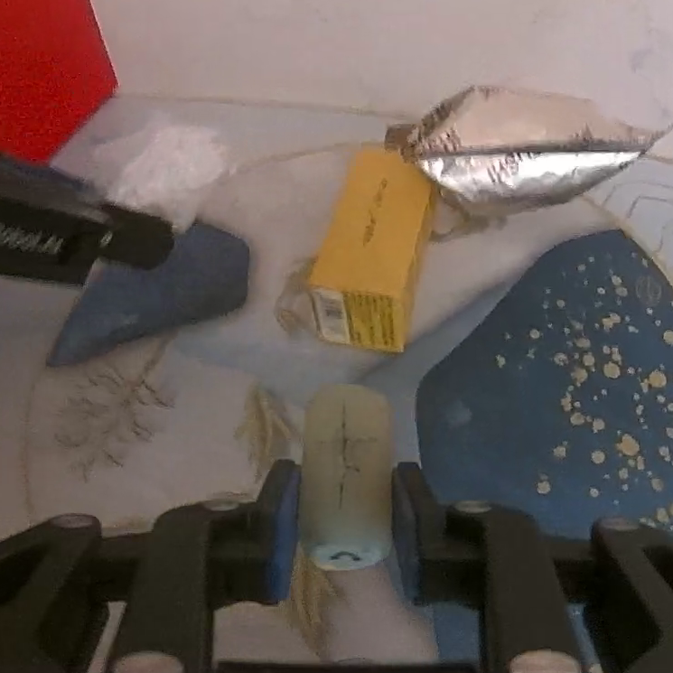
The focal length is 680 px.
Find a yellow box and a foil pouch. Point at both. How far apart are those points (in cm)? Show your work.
Yellow box: pixel (365, 268), depth ≈ 21.4 cm
Foil pouch: pixel (500, 150), depth ≈ 22.5 cm
Gap in the image plane ≈ 6.4 cm
Depth gap = 22.5 − 21.4 = 1.1 cm
Total distance = √(gap in the image plane² + depth gap²) = √(6.4² + 1.1²) = 6.5 cm
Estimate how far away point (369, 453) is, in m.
0.147
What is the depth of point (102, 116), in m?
0.351
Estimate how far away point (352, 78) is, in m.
0.345
